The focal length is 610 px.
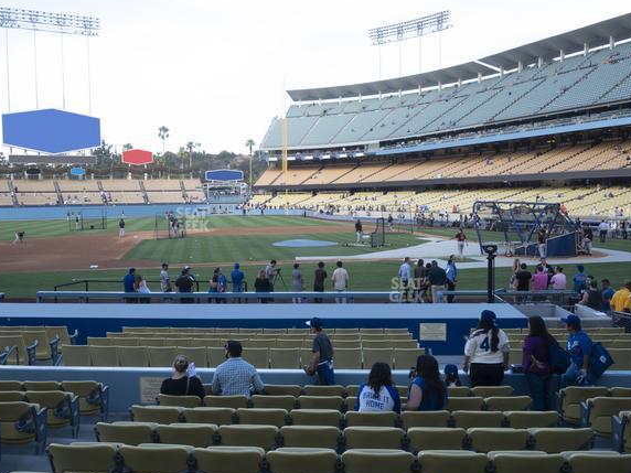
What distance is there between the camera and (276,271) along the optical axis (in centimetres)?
2137

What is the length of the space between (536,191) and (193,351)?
59553 mm

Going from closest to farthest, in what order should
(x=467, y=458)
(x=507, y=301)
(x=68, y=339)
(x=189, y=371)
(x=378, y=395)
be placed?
(x=467, y=458) < (x=378, y=395) < (x=189, y=371) < (x=68, y=339) < (x=507, y=301)

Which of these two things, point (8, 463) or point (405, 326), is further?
point (405, 326)

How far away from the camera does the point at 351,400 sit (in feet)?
23.0

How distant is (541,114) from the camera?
69641 millimetres

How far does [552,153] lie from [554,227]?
3604cm

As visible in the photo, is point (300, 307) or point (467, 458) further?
point (300, 307)

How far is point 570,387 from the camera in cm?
719

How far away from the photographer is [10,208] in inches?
3071

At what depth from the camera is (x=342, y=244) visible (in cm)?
3999

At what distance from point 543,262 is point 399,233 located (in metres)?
29.4

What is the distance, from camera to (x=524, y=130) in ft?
228

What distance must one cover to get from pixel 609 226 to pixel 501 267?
19260mm

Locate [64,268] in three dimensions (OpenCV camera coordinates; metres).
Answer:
(-12.56, 1.60, 30.44)

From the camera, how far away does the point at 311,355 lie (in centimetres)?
968

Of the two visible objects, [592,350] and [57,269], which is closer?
[592,350]

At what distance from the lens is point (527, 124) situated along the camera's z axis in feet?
241

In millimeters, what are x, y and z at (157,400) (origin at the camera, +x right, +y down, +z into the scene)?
(-1886, 1958, 7258)

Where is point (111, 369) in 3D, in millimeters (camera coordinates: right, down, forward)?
(-2722, 1786, 8138)

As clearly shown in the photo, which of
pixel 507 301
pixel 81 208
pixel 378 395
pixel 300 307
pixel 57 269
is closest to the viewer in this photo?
pixel 378 395

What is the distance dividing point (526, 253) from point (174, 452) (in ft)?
98.9

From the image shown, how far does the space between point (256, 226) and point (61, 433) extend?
49673 millimetres
